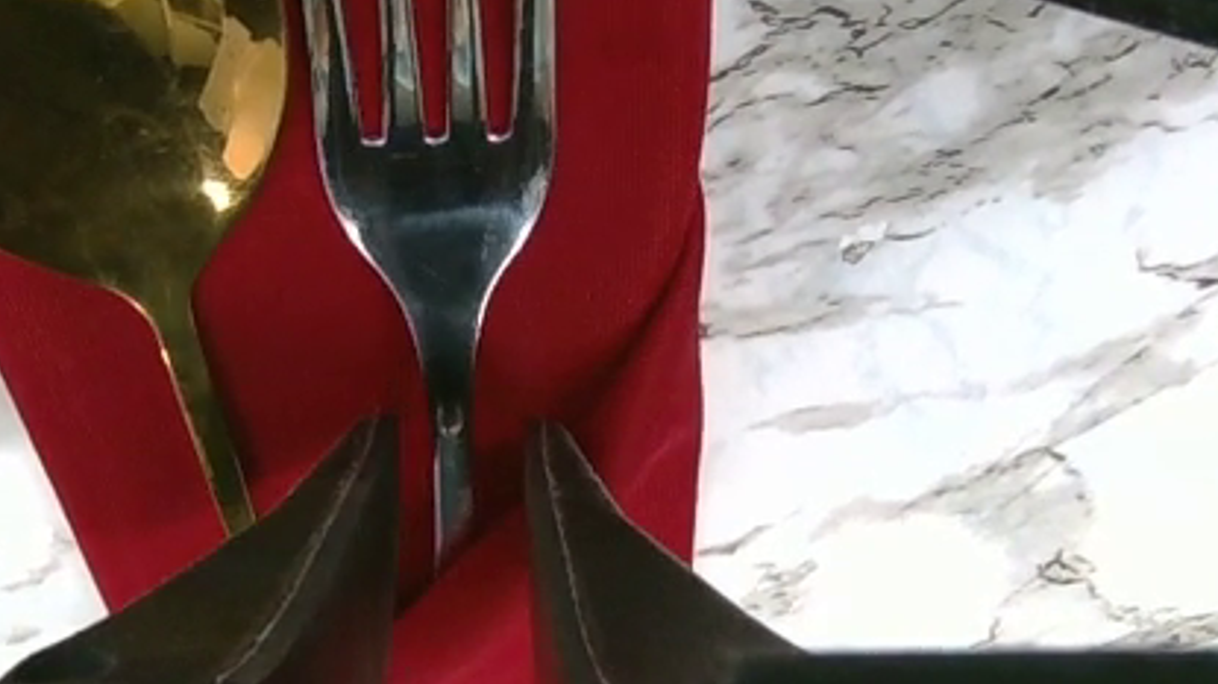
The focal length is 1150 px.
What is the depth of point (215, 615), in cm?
8.5
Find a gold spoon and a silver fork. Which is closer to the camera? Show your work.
Gold spoon: at (51, 4), depth ≈ 10.0 cm
Silver fork: at (435, 204), depth ≈ 12.7 cm
Depths: 10.0 < 12.7
Answer: gold spoon
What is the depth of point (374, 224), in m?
0.128
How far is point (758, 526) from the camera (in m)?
0.195
